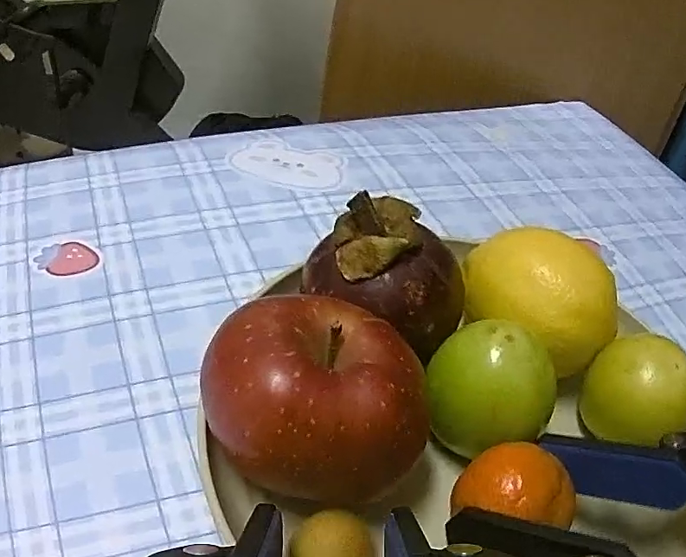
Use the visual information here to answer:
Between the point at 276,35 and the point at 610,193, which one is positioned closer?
the point at 610,193

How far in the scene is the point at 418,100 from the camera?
544 millimetres

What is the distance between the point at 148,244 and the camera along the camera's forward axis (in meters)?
0.29

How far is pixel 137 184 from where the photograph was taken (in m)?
0.33

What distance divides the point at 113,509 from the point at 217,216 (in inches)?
6.37

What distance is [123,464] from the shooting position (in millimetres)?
202

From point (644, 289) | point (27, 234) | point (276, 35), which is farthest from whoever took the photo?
point (276, 35)

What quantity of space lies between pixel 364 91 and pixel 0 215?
0.34 meters

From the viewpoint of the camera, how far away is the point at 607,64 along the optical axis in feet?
1.64

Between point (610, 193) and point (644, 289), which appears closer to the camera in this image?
point (644, 289)

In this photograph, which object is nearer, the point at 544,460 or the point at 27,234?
the point at 544,460

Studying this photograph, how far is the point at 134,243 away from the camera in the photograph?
28.9 centimetres

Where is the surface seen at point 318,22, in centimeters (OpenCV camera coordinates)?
(-4.2, -47.0, 112.2)

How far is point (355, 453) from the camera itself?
0.544ft

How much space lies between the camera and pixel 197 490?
0.656ft

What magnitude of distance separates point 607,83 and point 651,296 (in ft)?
0.87

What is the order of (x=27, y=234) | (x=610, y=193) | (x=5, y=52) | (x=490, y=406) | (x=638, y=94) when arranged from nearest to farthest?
(x=490, y=406) < (x=27, y=234) < (x=610, y=193) < (x=638, y=94) < (x=5, y=52)

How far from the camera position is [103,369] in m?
0.23

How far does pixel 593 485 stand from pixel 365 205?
0.392 feet

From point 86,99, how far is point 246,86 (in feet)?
1.21

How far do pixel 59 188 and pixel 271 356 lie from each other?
20.7 centimetres

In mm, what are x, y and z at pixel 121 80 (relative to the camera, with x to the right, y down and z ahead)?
(-319, -298, 882)

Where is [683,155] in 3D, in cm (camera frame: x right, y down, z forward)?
(31.2, -12.2, 53.3)
